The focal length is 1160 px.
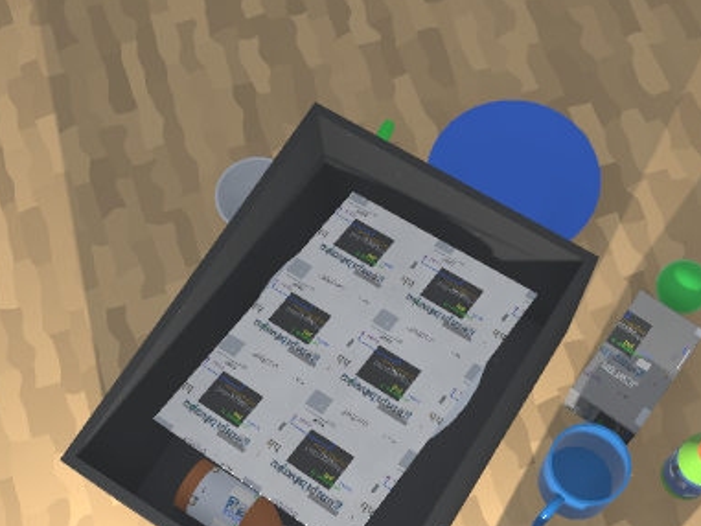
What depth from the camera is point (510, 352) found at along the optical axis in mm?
1226

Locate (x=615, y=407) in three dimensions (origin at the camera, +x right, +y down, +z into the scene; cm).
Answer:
(25.9, 14.1, 113.7)

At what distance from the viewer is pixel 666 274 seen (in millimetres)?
1202

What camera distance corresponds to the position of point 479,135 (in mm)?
1311

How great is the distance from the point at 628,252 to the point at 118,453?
0.579 m

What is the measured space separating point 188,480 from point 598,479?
16.19 inches

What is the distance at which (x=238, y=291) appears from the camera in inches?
45.30

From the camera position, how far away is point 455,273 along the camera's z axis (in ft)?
3.551

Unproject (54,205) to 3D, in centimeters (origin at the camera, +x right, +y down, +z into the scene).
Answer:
(-33.4, -6.5, 131.4)

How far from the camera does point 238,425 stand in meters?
1.013

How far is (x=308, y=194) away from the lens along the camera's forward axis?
1191 mm

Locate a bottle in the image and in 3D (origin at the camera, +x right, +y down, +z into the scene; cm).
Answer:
[698, 466], at (31.9, 18.7, 106.7)

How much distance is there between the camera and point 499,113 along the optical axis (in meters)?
1.312
